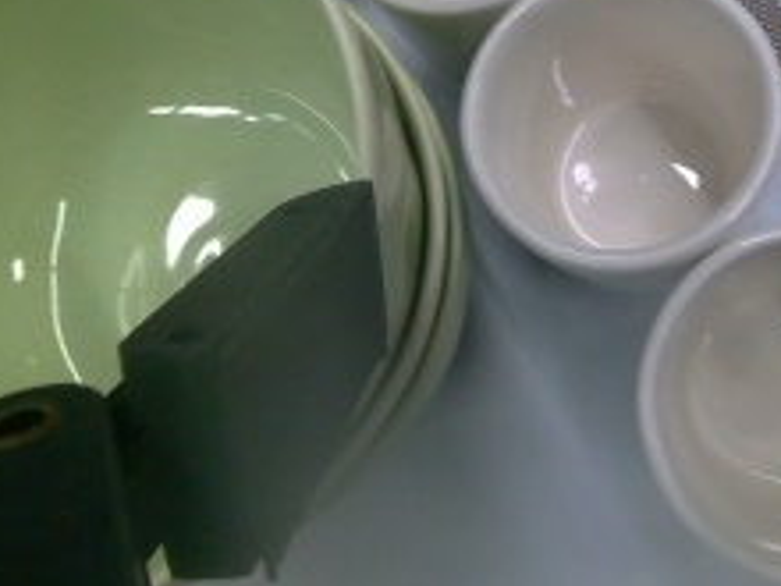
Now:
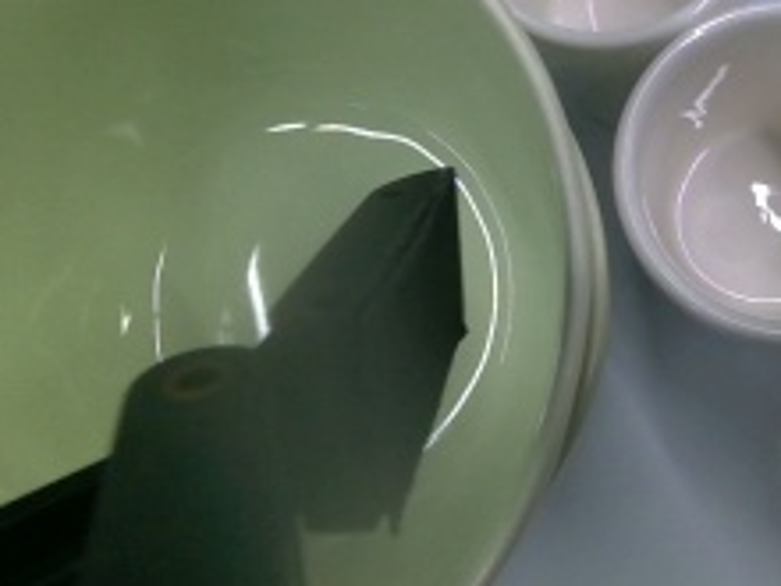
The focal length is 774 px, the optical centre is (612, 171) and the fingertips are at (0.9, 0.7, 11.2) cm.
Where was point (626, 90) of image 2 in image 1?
[473, 51]
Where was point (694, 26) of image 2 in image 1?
out of view
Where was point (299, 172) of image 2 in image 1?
[186, 151]
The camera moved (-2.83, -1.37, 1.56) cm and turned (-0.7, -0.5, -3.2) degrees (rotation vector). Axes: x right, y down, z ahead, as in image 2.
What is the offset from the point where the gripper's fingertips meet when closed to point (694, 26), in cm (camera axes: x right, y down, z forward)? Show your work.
In image 1: out of view, so can't triangulate
Depth by eye ~ 14.6 cm
Right of the camera = (x - centre x) * depth / focal length = (694 - 612) * 14.6 / 774 = 1.5 cm
Down from the camera = (y - centre y) * depth / focal length = (26 - 171) * 14.6 / 774 = -2.7 cm
Offset = (right, down, depth) - fingertips = (1.5, -2.7, 14.6) - (0.9, 0.7, 11.2) = (0.6, -3.4, 3.4) cm
If I closed now, would that point be between the fingertips? no
